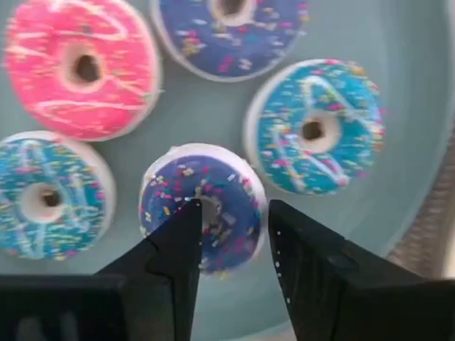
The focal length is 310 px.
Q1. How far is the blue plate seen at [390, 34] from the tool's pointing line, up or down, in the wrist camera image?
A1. up 0.063 meters

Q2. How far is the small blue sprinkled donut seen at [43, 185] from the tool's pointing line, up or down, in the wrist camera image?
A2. up 0.014 meters

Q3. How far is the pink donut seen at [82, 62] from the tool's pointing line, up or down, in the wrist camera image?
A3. up 0.054 meters

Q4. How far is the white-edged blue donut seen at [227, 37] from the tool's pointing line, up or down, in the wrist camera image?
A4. up 0.061 meters

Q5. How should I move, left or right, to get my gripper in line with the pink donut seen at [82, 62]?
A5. left

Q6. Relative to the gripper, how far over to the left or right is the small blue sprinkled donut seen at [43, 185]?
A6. left 0.065 meters

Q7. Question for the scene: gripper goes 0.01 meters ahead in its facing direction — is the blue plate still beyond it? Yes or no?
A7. yes

